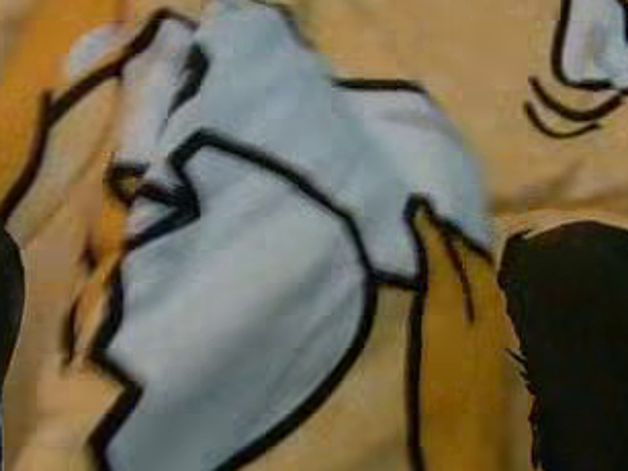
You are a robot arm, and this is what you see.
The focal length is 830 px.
Quick one: depth of the blanket at [262, 269]?
=> 251 millimeters.
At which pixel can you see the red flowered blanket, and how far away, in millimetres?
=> Not in this picture.
how far away is the point at [162, 84] from the camera in this shot
=> 270 millimeters.
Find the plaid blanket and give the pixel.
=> Can't see any plaid blanket.
what depth is the point at [385, 271] at
=> 280 millimeters.
